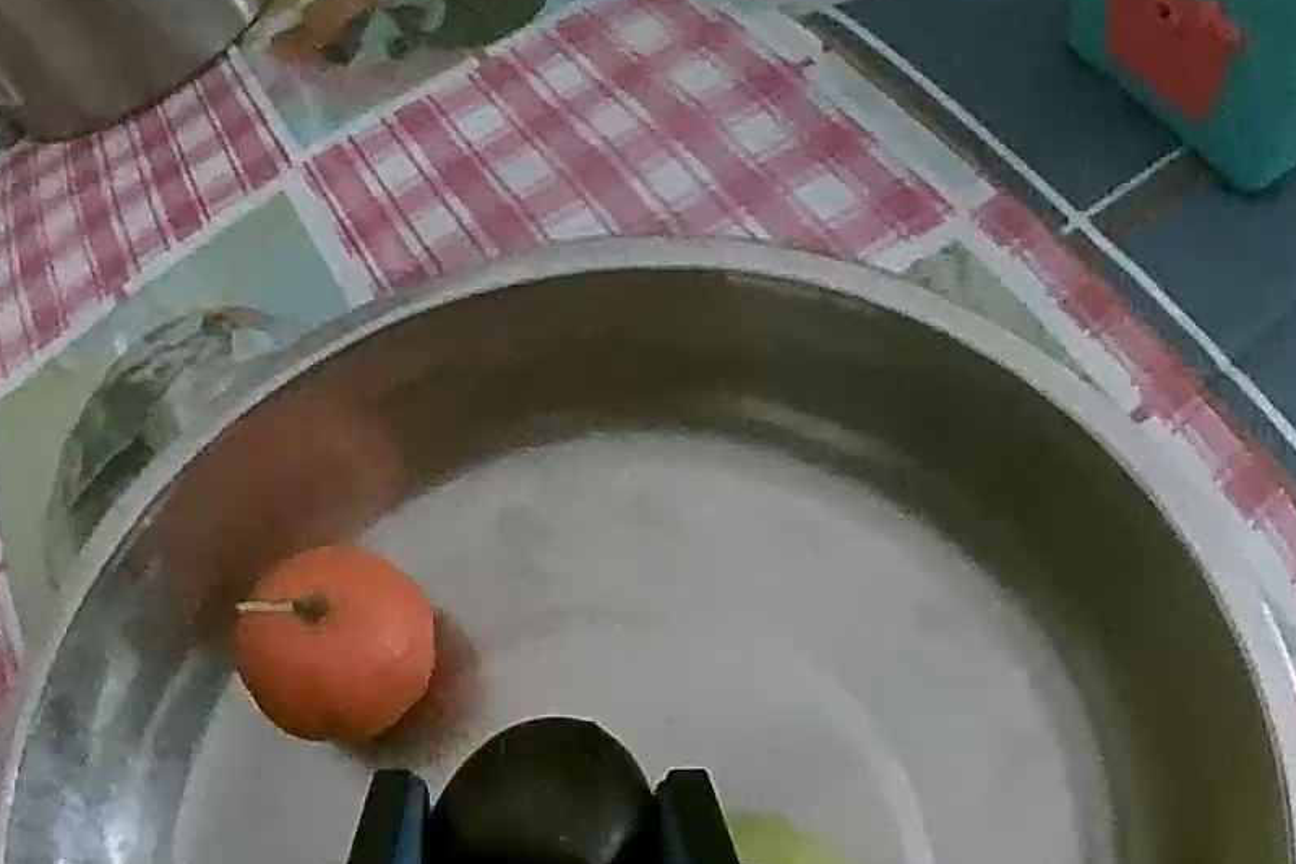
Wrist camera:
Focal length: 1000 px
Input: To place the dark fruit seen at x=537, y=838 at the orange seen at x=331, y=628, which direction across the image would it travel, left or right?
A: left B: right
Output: A
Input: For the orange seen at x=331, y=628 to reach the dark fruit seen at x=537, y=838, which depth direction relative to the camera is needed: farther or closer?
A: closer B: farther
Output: A
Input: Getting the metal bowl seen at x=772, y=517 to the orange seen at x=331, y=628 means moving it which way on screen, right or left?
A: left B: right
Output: A
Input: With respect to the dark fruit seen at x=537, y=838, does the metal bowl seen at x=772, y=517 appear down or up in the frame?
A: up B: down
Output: A
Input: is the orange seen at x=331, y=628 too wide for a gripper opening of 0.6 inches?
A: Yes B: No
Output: A
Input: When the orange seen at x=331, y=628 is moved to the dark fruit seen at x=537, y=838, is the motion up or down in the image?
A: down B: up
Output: A
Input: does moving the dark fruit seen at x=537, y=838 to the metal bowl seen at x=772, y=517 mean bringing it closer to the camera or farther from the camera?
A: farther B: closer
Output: A
